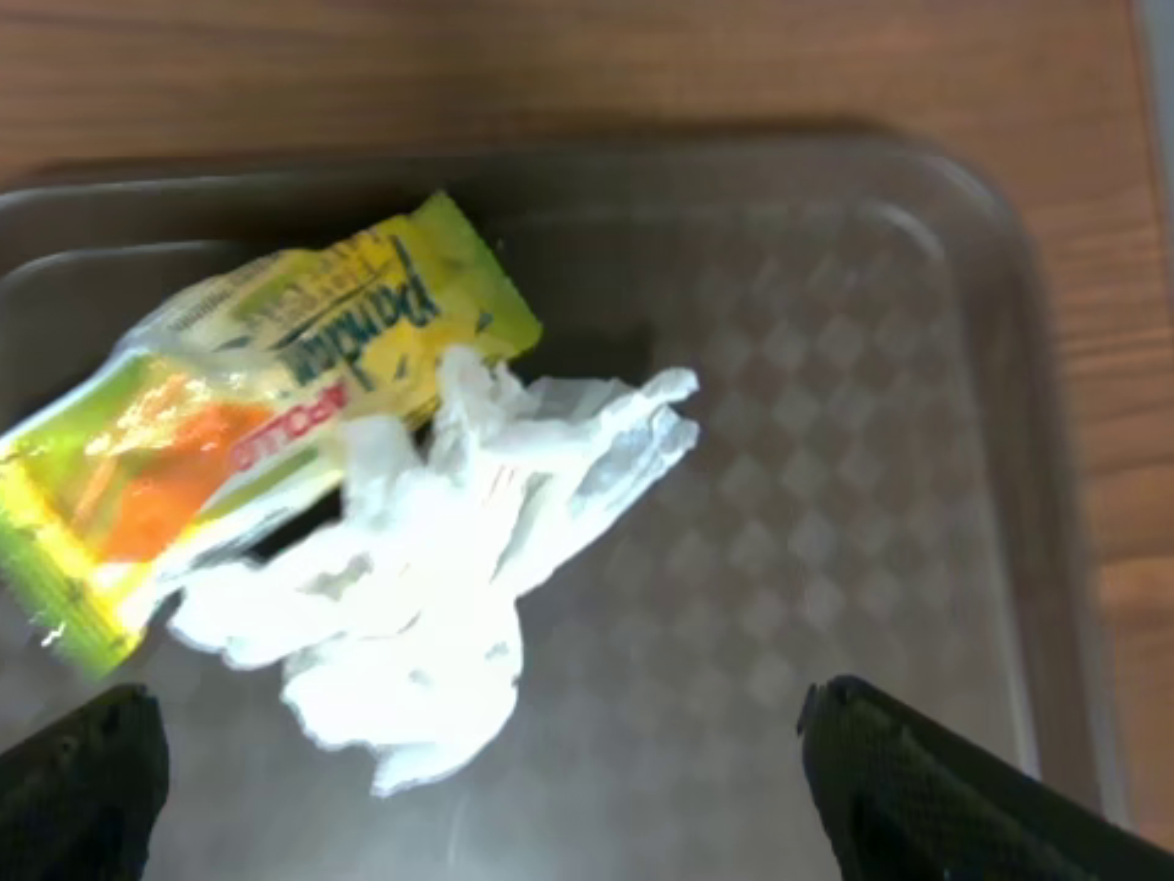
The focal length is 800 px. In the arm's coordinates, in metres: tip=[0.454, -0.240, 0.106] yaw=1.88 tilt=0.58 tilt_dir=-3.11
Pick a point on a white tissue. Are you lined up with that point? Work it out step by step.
White tissue: at (380, 608)
Spot straight below the gripper: (407, 625)
Gap right in the picture ~ -0.006 m
Gap up in the picture ~ 0.004 m
Picture right, in the arm's axes = (cos(yaw), sin(yaw)) = (cos(1.88), sin(1.88)) = (-0.304, 0.953)
Picture up, in the arm's axes = (-sin(yaw), cos(yaw)) = (-0.953, -0.304)
Move = gap right * picture right + gap up * picture up = -0.006 * (-0.304, 0.953) + 0.004 * (-0.953, -0.304) = (-0.002, -0.007) m
Goal = tip + move = (0.454, -0.240) + (-0.002, -0.007) = (0.452, -0.247) m
Length of the move = sqrt((-0.002)**2 + (-0.007)**2) = 0.007 m
Lined up (within 0.02 m)? 0.007 < 0.02, so yes
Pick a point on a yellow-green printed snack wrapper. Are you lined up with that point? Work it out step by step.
Yellow-green printed snack wrapper: at (184, 453)
Spot straight below the gripper: (407, 625)
Gap right in the picture ~ -0.051 m
Gap up in the picture ~ 0.040 m
Picture right, in the arm's axes = (cos(yaw), sin(yaw)) = (cos(1.88), sin(1.88)) = (-0.304, 0.953)
Picture up, in the arm's axes = (-sin(yaw), cos(yaw)) = (-0.953, -0.304)
Move = gap right * picture right + gap up * picture up = -0.051 * (-0.304, 0.953) + 0.040 * (-0.953, -0.304) = (-0.023, -0.061) m
Goal = tip + move = (0.454, -0.240) + (-0.023, -0.061) = (0.431, -0.301) m
Length of the move = sqrt((-0.023)**2 + (-0.061)**2) = 0.065 m
Lined up (within 0.02 m)? 0.065 >= 0.02, so no
